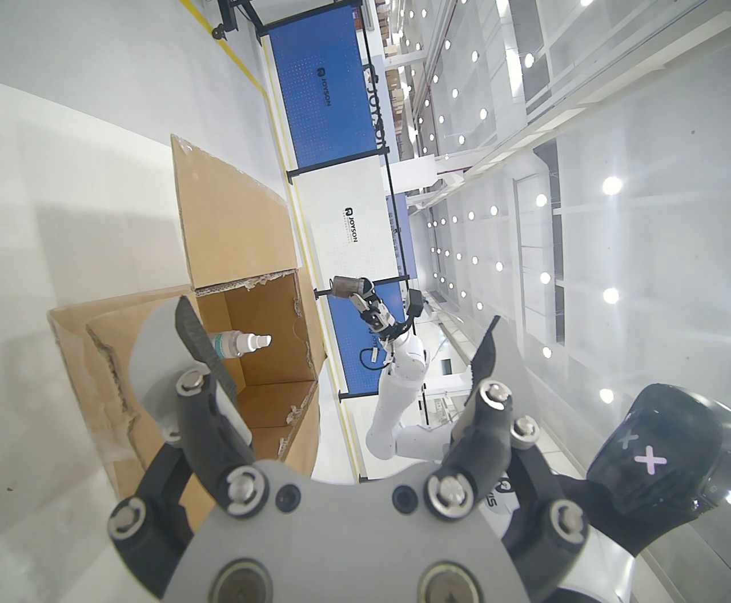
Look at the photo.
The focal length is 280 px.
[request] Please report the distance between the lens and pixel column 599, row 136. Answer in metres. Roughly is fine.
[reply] approx. 3.5 m
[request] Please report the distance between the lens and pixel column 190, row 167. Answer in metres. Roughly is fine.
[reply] approx. 0.2 m
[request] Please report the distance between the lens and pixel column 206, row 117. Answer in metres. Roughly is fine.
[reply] approx. 1.7 m
